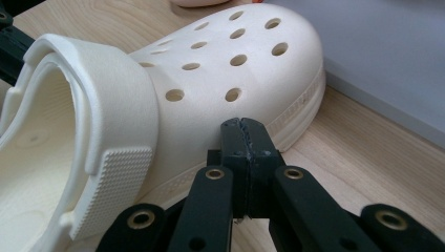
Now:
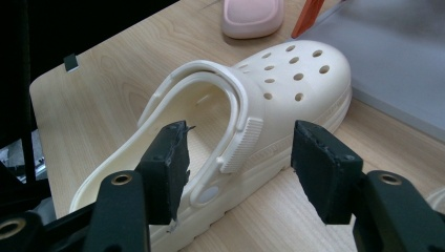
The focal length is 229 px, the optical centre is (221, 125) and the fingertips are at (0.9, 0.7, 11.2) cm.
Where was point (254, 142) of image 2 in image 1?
[134, 185]
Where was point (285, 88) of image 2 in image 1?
[213, 79]
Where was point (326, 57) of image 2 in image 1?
[286, 29]
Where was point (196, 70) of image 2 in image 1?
[48, 51]
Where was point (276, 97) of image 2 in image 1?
[192, 95]
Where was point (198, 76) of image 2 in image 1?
[49, 61]
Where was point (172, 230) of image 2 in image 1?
out of view
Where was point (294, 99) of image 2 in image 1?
[224, 98]
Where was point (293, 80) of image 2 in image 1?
[229, 65]
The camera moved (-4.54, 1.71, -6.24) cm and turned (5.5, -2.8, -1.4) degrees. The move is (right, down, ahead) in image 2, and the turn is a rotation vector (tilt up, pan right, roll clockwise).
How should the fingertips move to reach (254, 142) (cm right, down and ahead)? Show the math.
Match in image 1: (134, 185)
Lens distortion: small
Corrected for the turn = (134, 185) rotated by (-5.5, 2.8, 1.4) degrees = (143, 206)
Parallax in x = 143 - 254 = -111 px
Pixels from centre = 143 - 221 = -78 px
Depth = (focal length · move right - pixels from centre · move ahead) / parallax = (229 · (-4.54) - (-78) · (-6.24)) / (-111) = (-1039.66 - 486.72) / (-111) = -1526.38 / (-111) = 13.8 cm
Right of the camera = (x - centre x) · depth / focal length = (254 - 221) · 13.8 / 229 = 2.0 cm
Down from the camera = (y - centre y) · depth / focal length = (142 - 125) · 13.8 / 229 = 1.0 cm
From the fingertips = (right, down, depth) - fingertips = (2.0, 1.0, 13.8) - (0.9, 0.7, 11.2) = (1.1, 0.3, 2.6) cm
Between the fingers? no
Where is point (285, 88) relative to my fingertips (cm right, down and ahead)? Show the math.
Match in image 1: (213, 79)
Lens distortion: small
Corrected for the turn = (213, 79) rotated by (-5.5, 2.8, 1.4) degrees = (225, 101)
Parallax in x = 225 - 285 = -60 px
Pixels from centre = 225 - 221 = 4 px
Depth = (focal length · move right - pixels from centre · move ahead) / parallax = (229 · (-4.54) - 4 · (-6.24)) / (-60) = (-1039.66 - (-24.96)) / (-60) = -1014.7 / (-60) = 16.9 cm
Right of the camera = (x - centre x) · depth / focal length = (285 - 221) · 16.9 / 229 = 4.7 cm
Down from the camera = (y - centre y) · depth / focal length = (88 - 125) · 16.9 / 229 = -2.7 cm
From the fingertips = (right, down, depth) - fingertips = (4.7, -2.7, 16.9) - (0.9, 0.7, 11.2) = (3.8, -3.4, 5.7) cm
Between the fingers? no
